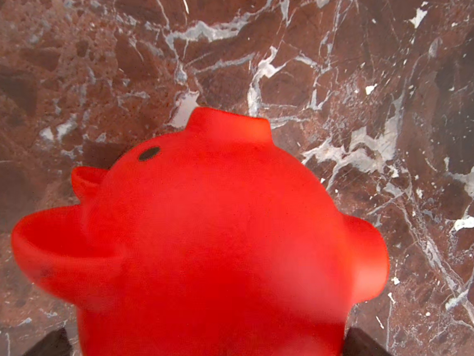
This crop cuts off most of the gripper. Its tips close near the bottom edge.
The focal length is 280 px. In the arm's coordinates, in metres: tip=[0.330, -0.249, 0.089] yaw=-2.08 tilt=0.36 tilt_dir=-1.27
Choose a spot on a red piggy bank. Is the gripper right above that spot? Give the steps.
Red piggy bank: at (207, 259)
Going straight down, the gripper lands at: (204, 343)
Gap right in the picture: about -0.003 m
Gap up in the picture: about 0.037 m
Picture right, in the arm's axes = (cos(yaw), sin(yaw)) = (cos(-2.08), sin(-2.08)) = (-0.487, -0.873)
Picture up, in the arm's axes = (-sin(yaw), cos(yaw)) = (0.873, -0.487)
Move = gap right * picture right + gap up * picture up = -0.003 * (-0.487, -0.873) + 0.037 * (0.873, -0.487) = (0.034, -0.015) m
Target = tip + move = (0.330, -0.249) + (0.034, -0.015) = (0.364, -0.264) m
Distance to move = sqrt(0.034^2 + (-0.015)^2) = 0.037 m
Lined up (within 0.02 m)? 0.037 >= 0.02, so no
